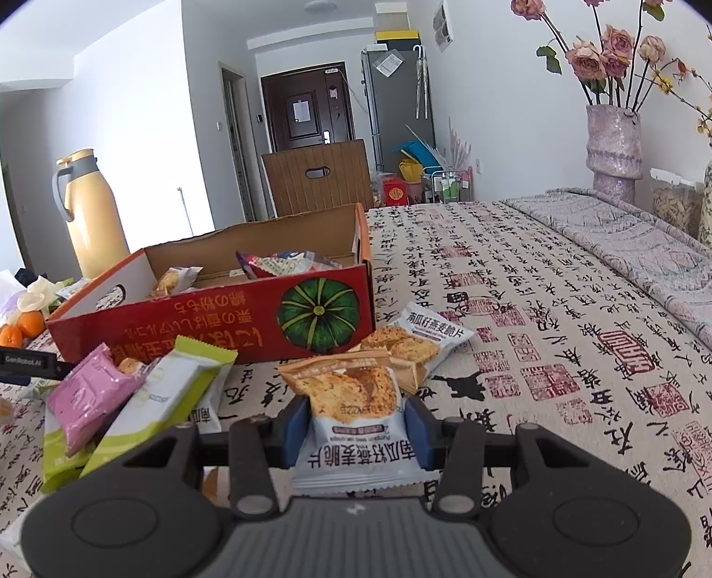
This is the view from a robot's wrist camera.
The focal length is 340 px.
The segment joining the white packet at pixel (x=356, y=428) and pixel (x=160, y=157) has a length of three hundred ten centimetres.
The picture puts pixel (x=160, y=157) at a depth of two hundred forty-four centimetres.
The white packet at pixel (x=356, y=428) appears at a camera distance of eleven centimetres.
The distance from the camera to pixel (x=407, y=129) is two hundred eighty centimetres.
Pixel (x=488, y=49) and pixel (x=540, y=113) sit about fifty-seven centimetres from each other.
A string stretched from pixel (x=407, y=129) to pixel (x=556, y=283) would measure two hundred eighty-seven centimetres.
